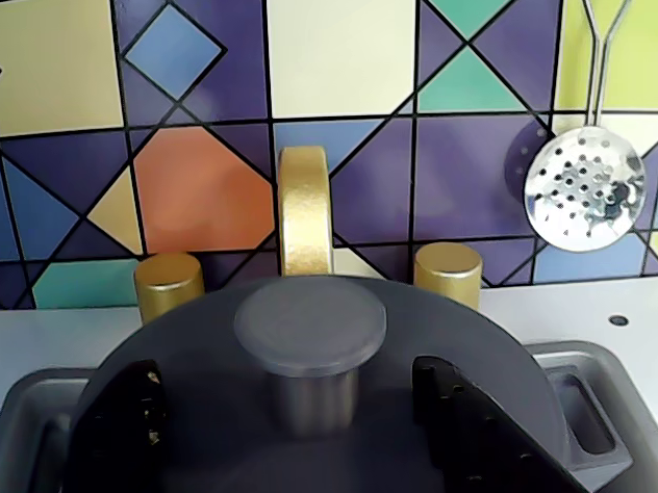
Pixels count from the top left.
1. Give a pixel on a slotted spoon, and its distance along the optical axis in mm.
584,188, 278 mm
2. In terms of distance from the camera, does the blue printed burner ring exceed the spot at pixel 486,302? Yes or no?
I can't see the blue printed burner ring here.
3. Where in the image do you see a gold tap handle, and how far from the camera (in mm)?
169,288, 271 mm
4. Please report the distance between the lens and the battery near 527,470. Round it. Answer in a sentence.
I can't spot any battery.
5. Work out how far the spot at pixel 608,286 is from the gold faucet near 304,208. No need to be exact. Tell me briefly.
Roughly 179 mm.
